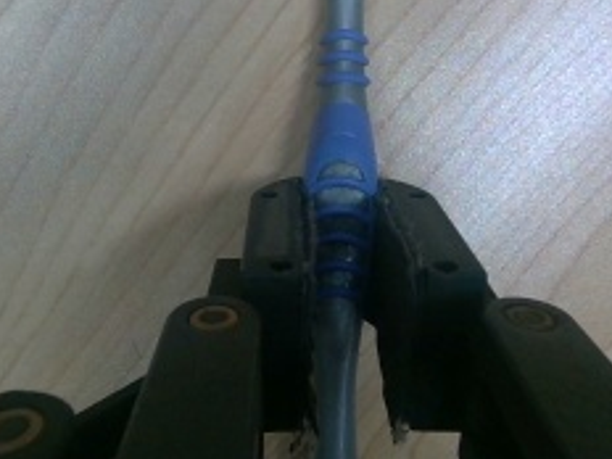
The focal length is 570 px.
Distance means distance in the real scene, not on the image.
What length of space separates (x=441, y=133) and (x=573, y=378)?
5.5 cm

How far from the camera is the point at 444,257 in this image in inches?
2.98

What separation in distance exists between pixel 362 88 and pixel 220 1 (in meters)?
0.030

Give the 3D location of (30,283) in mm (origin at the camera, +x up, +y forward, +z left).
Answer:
(-11, 110, 54)

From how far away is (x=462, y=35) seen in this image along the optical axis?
0.103 metres

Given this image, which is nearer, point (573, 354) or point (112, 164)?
point (573, 354)

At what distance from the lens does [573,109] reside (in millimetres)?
106

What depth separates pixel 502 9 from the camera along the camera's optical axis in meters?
0.102

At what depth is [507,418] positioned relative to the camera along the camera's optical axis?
0.065 meters

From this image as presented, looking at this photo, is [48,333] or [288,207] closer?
[288,207]

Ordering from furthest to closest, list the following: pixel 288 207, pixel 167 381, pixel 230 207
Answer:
pixel 230 207
pixel 288 207
pixel 167 381

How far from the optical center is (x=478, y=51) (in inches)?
4.07

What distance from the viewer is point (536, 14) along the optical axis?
4.03 inches

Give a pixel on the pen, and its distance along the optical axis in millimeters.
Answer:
[341, 143], 85 millimeters

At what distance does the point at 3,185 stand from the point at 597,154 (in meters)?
0.111

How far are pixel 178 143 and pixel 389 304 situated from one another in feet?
0.161

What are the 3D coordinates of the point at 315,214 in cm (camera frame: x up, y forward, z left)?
(0.2, 8.8, -0.1)

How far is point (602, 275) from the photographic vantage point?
11.4 cm
